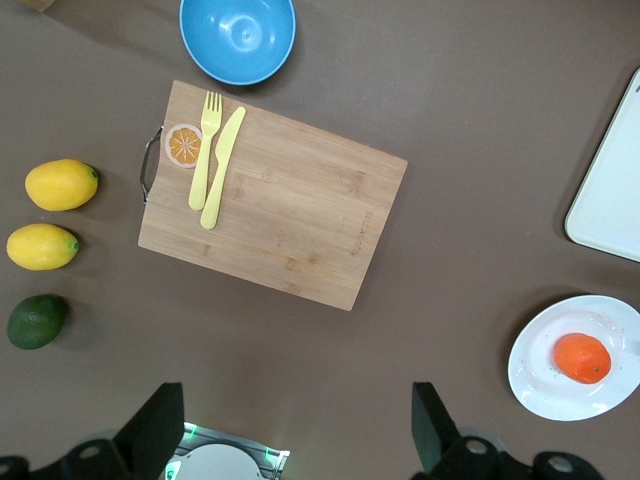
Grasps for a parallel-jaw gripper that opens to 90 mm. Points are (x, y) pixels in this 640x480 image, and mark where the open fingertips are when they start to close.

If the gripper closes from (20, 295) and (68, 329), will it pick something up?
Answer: Yes

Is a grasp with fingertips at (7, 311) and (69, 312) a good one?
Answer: Yes

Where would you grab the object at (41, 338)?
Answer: [[17, 295], [60, 342]]

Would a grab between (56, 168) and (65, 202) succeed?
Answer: No

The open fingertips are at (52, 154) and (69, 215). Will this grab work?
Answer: Yes

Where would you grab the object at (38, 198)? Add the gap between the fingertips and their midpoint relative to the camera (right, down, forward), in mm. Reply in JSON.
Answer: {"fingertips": [[55, 152], [76, 215]], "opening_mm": 85, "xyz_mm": [-343, -80, 513]}

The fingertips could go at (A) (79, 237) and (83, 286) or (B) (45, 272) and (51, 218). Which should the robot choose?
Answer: B

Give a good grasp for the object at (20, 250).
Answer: [[43, 216], [52, 273]]

